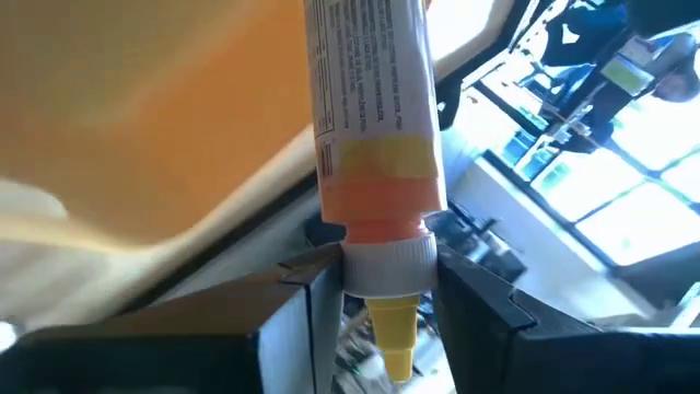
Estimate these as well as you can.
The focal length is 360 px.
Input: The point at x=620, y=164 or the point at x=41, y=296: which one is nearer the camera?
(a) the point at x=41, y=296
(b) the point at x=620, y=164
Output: a
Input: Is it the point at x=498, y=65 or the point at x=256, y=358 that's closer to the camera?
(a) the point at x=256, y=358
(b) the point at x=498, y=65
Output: a
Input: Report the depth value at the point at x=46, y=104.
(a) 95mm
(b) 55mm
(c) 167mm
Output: c
